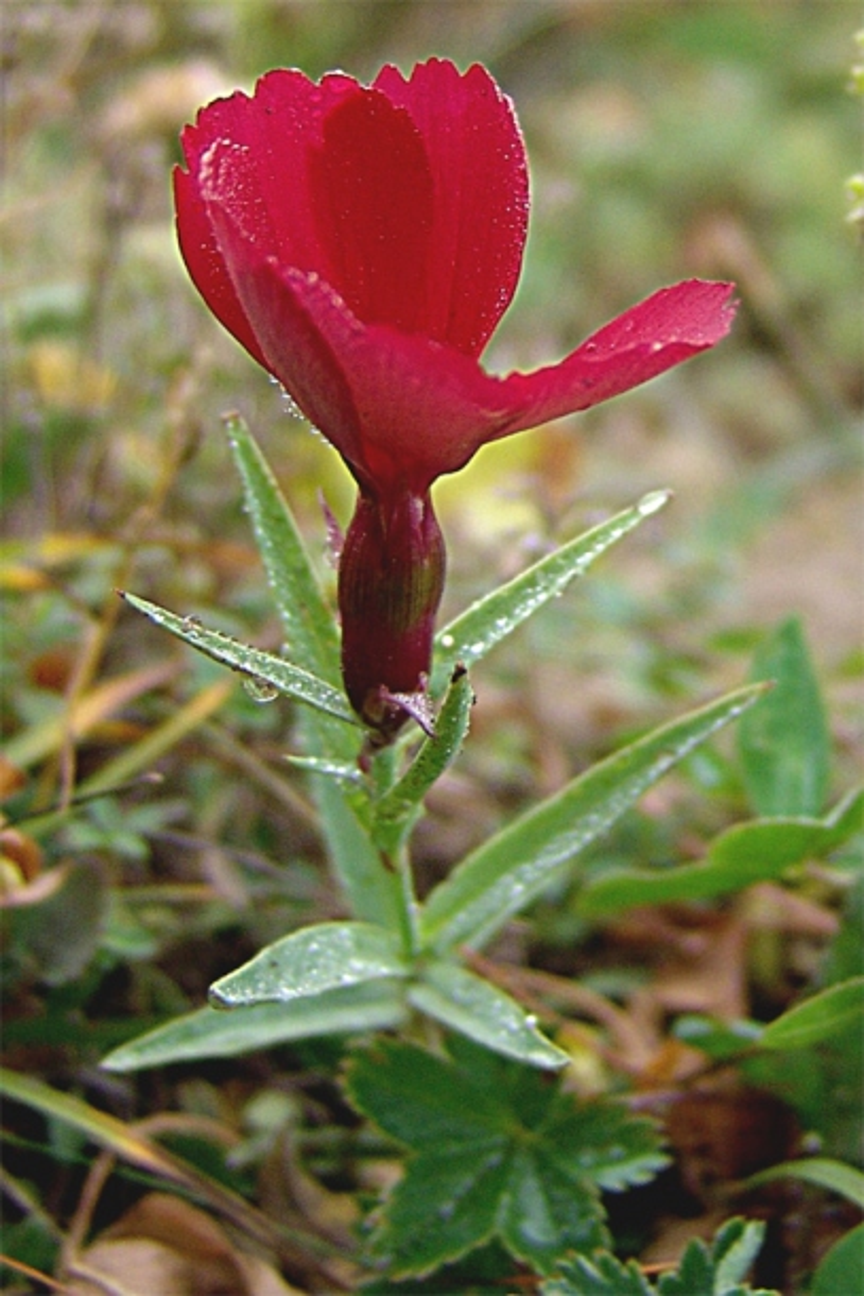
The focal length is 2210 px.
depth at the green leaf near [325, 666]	14.7 cm
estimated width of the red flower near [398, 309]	3.7 cm
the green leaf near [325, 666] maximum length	3.6 cm
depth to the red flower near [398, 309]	12.8 cm
